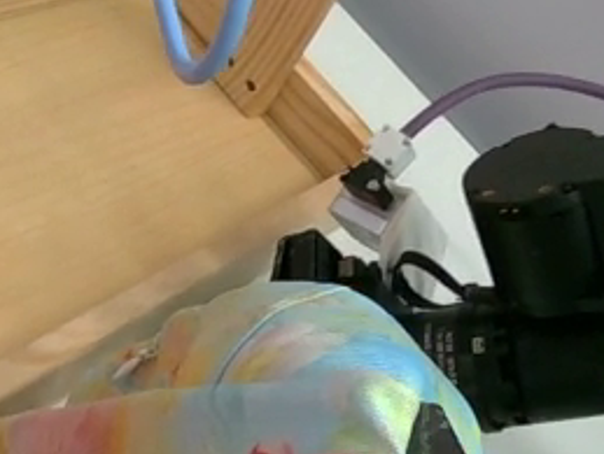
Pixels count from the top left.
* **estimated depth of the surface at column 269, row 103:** 62.9 centimetres
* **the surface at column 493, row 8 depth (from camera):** 75.9 centimetres
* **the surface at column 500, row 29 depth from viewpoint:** 76.3 centimetres
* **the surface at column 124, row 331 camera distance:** 44.9 centimetres
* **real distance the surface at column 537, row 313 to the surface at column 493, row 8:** 46.6 centimetres
